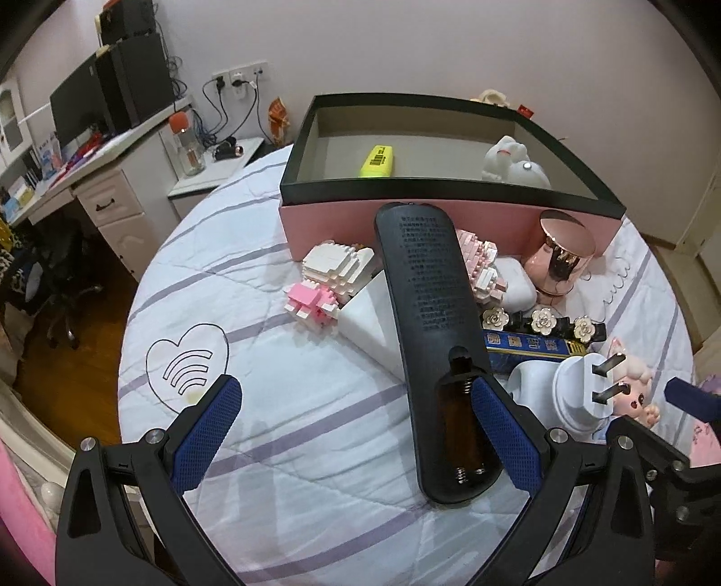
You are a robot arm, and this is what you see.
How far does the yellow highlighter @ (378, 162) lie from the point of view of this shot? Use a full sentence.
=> The estimated depth of the yellow highlighter @ (378, 162) from the camera is 9.1 in.
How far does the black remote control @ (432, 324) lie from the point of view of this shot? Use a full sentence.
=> The estimated depth of the black remote control @ (432, 324) from the camera is 4.7 in.
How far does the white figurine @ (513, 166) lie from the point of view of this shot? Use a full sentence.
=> The estimated depth of the white figurine @ (513, 166) from the camera is 7.7 in.
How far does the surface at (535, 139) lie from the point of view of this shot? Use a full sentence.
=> The estimated depth of the surface at (535, 139) from the camera is 10.1 in.
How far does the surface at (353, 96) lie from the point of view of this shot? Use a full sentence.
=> The estimated depth of the surface at (353, 96) from the camera is 11.1 in.
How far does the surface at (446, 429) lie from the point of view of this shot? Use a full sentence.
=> The estimated depth of the surface at (446, 429) from the camera is 3.9 in.
